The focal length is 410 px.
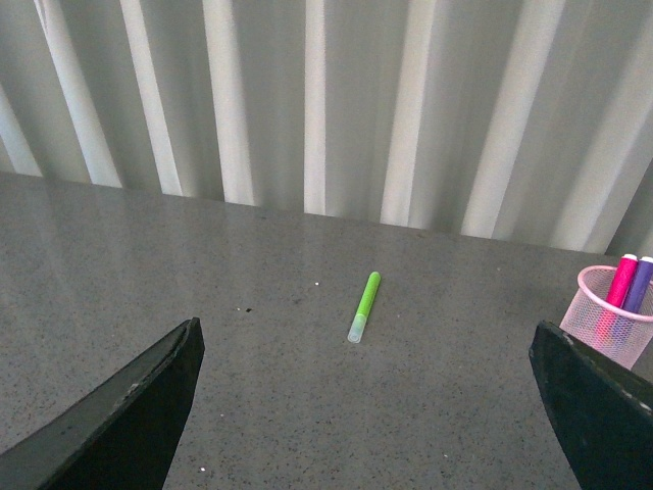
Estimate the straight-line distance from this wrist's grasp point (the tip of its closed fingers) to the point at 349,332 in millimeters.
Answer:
398

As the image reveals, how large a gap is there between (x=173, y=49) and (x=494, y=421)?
710 mm

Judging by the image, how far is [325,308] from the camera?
0.529 meters

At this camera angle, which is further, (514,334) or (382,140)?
(382,140)

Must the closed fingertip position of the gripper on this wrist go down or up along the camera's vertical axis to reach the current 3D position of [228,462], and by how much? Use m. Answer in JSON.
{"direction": "down", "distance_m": 0.161}

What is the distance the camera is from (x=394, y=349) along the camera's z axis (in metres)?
0.470

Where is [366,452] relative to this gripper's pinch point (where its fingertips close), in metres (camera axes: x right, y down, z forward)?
(0.027, 0.157, 0.258)

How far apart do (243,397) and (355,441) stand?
11.9cm

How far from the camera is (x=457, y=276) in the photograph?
60.3cm

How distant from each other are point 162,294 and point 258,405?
0.230 metres

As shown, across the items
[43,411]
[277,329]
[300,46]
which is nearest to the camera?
[43,411]

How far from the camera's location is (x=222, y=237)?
2.218 feet

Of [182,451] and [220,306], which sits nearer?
[182,451]

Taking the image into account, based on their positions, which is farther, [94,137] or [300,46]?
[94,137]

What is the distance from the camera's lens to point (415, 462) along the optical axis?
0.353 meters

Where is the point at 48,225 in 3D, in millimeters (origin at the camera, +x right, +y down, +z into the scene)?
(-476, -45, 693)

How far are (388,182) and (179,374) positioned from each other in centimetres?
65.0

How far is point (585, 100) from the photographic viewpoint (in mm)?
590

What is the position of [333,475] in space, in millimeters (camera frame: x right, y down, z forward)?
(6, 189, 341)

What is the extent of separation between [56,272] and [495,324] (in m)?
0.607

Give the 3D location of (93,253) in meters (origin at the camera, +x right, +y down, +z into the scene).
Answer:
(-0.357, 0.004, 0.620)

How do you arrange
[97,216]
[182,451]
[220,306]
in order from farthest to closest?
1. [97,216]
2. [220,306]
3. [182,451]

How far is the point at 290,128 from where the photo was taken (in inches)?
27.98

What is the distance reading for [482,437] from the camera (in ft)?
1.237

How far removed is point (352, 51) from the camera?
0.606 meters

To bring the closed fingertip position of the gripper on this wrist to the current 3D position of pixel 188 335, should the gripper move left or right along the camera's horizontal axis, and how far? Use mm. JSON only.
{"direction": "left", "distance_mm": 40}

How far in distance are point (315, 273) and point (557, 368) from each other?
0.512m
